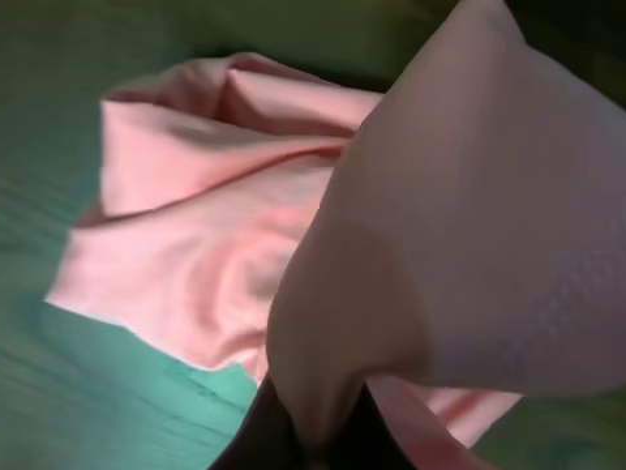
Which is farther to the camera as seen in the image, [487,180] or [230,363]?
[230,363]

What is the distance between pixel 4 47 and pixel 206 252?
0.141 metres

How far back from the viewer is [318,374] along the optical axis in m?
0.083

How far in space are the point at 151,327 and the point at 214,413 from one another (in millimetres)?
73

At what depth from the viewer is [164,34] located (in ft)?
0.665

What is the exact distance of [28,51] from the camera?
0.207m

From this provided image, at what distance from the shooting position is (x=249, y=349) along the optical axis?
23.2 cm

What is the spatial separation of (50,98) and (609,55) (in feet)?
0.902

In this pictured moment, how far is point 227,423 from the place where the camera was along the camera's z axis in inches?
10.29

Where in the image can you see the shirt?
[217, 222]

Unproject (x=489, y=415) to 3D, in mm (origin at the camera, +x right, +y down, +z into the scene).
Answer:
(105, 107, 249)

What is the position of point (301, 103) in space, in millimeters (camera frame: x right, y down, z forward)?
(-5, -63, 203)

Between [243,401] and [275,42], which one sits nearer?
[275,42]

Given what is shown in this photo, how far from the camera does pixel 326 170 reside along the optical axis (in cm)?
20.5

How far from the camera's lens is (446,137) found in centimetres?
20.0

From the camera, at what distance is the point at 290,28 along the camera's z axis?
0.200 metres

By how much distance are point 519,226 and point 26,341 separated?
28.3 centimetres
